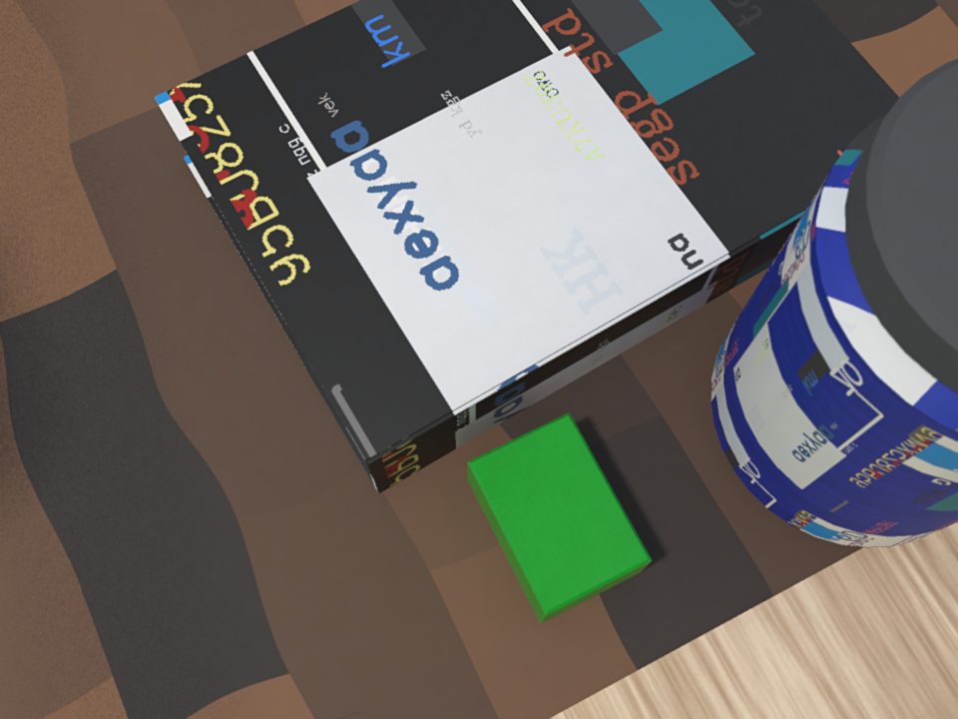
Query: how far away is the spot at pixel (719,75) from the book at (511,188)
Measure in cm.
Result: Roughly 7 centimetres.
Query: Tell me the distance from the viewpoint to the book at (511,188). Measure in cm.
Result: Roughly 27 centimetres.
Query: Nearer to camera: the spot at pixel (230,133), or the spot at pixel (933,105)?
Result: The spot at pixel (933,105).
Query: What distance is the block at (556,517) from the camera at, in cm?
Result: Roughly 25 centimetres.
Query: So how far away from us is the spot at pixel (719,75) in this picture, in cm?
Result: Roughly 29 centimetres.
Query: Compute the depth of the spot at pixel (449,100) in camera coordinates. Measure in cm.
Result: Roughly 28 centimetres.
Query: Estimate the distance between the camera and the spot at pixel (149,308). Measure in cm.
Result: Roughly 29 centimetres.
